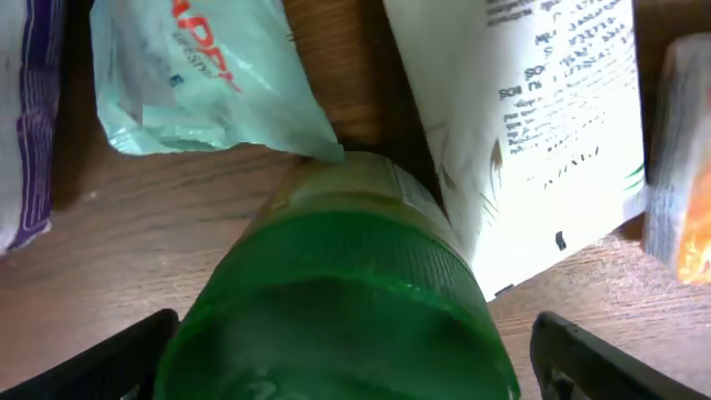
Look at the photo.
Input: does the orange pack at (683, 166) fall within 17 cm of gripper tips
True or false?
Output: True.
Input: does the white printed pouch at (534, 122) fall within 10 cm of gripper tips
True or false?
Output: True.
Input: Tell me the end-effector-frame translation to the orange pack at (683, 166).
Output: Right by 10.2 cm, up by 3.5 cm, forward by 3.3 cm.
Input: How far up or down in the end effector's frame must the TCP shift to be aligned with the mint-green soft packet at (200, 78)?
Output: Up by 6.2 cm.
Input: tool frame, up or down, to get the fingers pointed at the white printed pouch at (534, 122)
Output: Up.
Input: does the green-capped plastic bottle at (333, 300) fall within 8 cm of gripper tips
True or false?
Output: True.
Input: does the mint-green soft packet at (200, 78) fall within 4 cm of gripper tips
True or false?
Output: False.
